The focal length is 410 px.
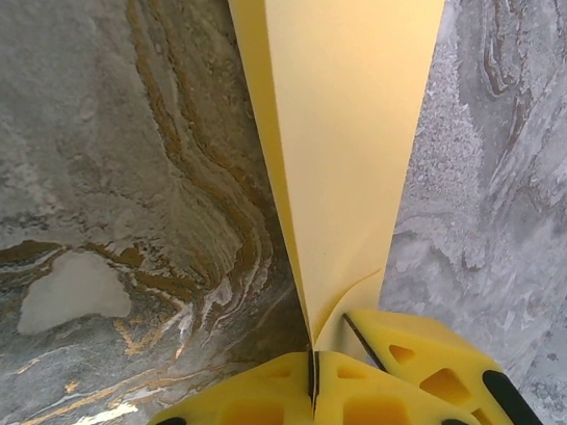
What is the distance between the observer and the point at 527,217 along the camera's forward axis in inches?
10.42

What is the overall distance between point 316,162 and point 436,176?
0.252 ft

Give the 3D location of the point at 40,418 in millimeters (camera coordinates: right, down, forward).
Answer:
(-53, 45, 90)

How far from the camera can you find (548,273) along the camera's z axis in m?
0.377

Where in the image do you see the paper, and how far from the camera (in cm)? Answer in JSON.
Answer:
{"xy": [342, 128], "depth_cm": 10.9}

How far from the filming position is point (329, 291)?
122 mm

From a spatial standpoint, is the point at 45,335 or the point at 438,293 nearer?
the point at 45,335

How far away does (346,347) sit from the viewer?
0.434 ft

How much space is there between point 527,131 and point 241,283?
17.8 centimetres

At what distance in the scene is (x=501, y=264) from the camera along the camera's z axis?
267 mm

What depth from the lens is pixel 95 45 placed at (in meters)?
0.070

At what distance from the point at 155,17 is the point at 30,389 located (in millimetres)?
79

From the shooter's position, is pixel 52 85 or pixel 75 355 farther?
pixel 75 355

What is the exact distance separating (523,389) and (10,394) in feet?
2.306

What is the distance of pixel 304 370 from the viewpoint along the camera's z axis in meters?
0.078

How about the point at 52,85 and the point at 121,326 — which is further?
the point at 121,326

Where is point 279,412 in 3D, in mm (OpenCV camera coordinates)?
(-1, 34, 68)

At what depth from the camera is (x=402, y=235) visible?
0.162m
